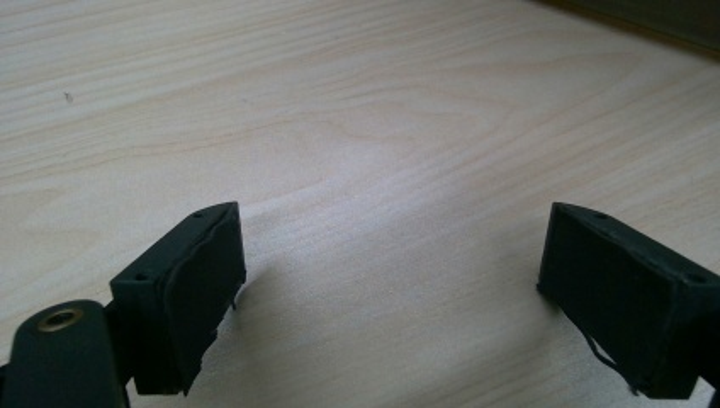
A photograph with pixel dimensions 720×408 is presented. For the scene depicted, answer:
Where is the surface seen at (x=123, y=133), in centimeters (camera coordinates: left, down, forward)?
(8.6, -2.6, 13.3)

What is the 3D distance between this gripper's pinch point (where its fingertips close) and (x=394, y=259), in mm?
11

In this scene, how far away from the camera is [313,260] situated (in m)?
0.11

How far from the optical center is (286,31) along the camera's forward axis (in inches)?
6.14

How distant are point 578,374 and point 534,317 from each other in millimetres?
16

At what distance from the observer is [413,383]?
90mm

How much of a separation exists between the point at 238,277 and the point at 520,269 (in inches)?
2.99

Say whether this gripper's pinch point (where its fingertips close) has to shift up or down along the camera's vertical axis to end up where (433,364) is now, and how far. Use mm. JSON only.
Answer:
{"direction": "down", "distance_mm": 33}

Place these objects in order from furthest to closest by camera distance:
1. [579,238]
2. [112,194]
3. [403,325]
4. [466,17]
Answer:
[466,17]
[112,194]
[403,325]
[579,238]

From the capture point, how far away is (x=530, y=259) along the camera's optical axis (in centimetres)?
10.4

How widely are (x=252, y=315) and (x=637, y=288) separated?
87 millimetres

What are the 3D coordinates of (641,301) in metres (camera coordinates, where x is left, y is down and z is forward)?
(-0.048, 0.017, 0.062)

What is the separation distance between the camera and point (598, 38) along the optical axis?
147 millimetres

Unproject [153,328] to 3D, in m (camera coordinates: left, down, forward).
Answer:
(0.034, 0.021, 0.061)

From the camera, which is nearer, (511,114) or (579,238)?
(579,238)

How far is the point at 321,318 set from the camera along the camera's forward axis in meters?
0.10

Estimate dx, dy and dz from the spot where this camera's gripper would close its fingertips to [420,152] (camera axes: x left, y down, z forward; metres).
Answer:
(-0.011, -0.025, 0.010)

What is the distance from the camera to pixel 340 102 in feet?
0.44

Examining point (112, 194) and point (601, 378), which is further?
point (112, 194)

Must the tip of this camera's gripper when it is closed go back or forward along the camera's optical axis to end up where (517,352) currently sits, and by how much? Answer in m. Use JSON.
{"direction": "back", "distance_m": 0.021}

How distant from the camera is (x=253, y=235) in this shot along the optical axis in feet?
0.36

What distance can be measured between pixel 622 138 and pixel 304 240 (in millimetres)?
110

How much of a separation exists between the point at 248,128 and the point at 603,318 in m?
0.12

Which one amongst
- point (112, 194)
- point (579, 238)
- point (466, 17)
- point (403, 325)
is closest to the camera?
point (579, 238)

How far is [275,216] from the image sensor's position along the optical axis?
0.373 feet

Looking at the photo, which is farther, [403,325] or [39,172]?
[39,172]
